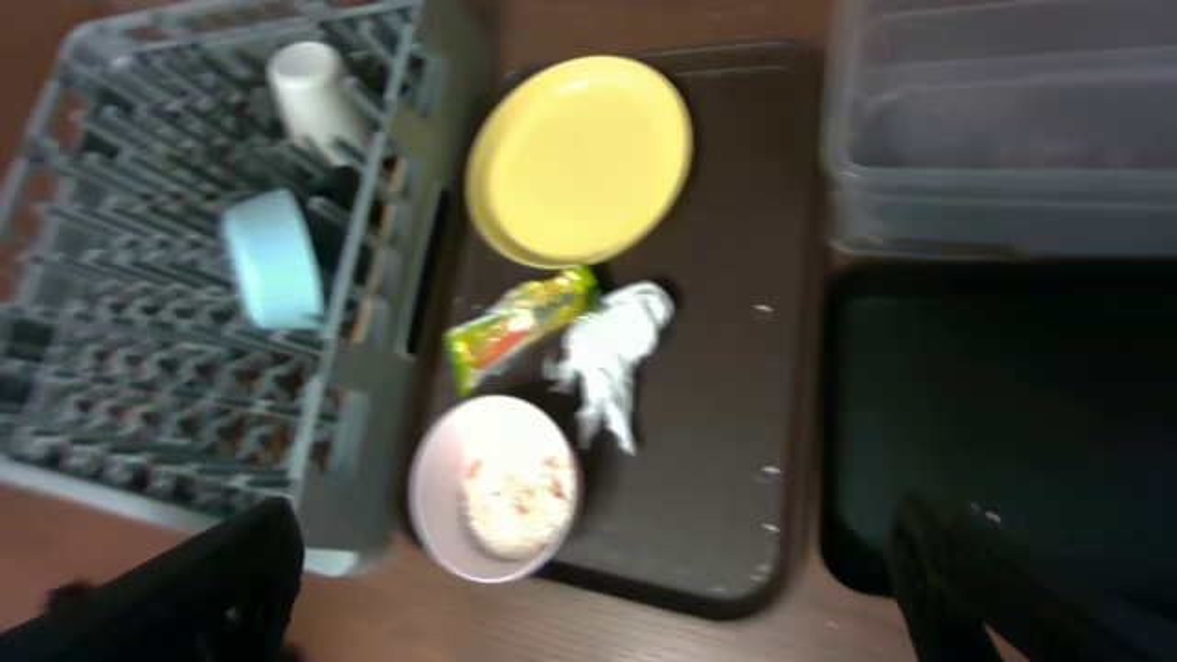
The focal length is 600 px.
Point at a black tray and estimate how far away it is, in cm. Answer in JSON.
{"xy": [675, 545], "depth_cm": 38.6}
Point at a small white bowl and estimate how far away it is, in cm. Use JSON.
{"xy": [497, 423], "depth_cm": 42.9}
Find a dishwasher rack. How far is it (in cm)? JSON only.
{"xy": [181, 412], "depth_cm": 54.9}
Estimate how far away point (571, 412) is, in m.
0.434
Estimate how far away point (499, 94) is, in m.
0.533
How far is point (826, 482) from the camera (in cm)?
36.3
